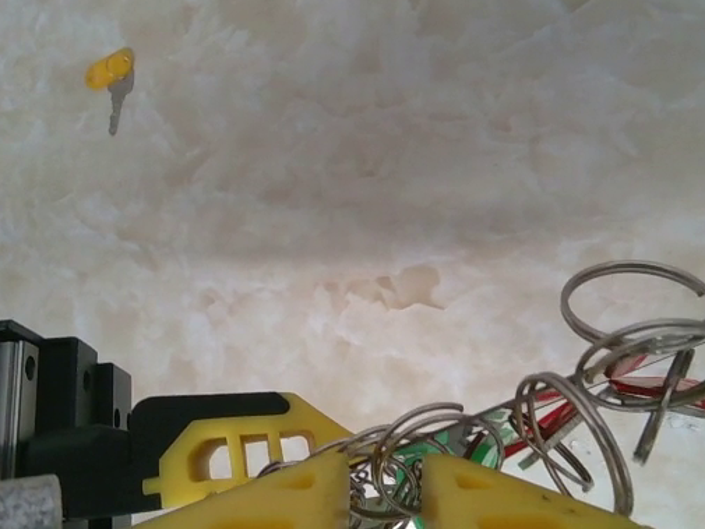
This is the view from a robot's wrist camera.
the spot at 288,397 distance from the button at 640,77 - Not in frame.
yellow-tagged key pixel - 110,71
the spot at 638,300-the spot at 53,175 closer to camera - The spot at 638,300.
